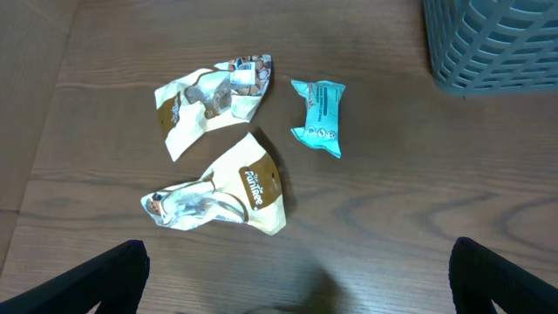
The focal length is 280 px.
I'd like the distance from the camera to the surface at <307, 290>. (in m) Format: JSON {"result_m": 0.399}
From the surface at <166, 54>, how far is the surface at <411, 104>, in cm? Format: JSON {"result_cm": 45.2}
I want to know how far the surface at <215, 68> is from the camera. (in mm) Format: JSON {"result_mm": 501}
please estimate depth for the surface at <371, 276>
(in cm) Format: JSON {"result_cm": 38.7}
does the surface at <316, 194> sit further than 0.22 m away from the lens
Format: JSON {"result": true}
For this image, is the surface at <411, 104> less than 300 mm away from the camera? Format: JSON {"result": false}
